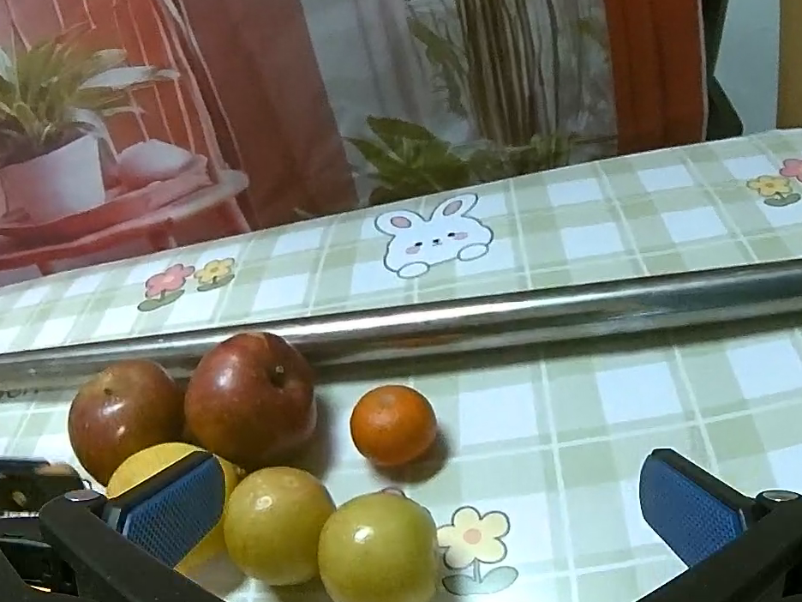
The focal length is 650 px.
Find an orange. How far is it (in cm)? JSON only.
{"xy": [394, 424], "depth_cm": 26.8}
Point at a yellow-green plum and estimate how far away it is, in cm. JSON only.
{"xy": [375, 554], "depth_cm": 20.6}
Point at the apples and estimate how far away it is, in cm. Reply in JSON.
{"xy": [248, 396], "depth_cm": 26.6}
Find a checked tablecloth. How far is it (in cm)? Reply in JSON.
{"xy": [719, 392], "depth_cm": 27.1}
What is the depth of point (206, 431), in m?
0.27
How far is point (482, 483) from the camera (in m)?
0.27
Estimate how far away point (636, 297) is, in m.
0.30
